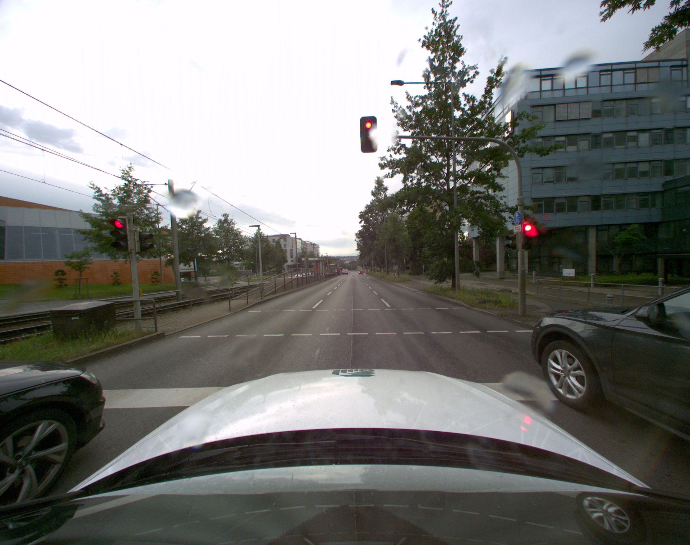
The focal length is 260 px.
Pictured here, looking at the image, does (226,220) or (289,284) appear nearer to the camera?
(289,284)

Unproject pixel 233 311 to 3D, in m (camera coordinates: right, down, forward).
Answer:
(-4.75, 1.65, 10.55)

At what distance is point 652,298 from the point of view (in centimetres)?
220

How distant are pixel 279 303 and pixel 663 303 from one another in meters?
12.4

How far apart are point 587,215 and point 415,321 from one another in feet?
109

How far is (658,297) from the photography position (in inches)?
85.2

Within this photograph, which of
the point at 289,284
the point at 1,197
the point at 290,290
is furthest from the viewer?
the point at 1,197

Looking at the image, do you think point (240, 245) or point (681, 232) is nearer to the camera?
point (681, 232)

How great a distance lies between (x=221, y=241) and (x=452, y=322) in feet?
167

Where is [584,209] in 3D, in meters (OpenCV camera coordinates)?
(26.26, -6.81, 28.89)

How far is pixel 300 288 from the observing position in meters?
23.9

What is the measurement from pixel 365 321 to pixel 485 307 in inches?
217

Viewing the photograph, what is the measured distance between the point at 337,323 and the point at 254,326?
94.9 inches

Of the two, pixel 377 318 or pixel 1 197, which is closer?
pixel 377 318

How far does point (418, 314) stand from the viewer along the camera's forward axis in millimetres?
9075

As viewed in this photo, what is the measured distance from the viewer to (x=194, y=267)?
51537mm

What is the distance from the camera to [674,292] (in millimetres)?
2126

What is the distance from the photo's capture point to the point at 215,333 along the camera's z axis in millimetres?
6753

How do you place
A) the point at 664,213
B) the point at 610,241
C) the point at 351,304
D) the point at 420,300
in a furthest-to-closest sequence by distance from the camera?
1. the point at 664,213
2. the point at 610,241
3. the point at 420,300
4. the point at 351,304

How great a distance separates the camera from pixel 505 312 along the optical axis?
8.96 m

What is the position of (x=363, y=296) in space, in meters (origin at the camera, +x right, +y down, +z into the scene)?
(0.84, 1.55, 16.14)

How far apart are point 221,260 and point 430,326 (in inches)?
2116

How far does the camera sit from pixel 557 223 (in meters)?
29.1
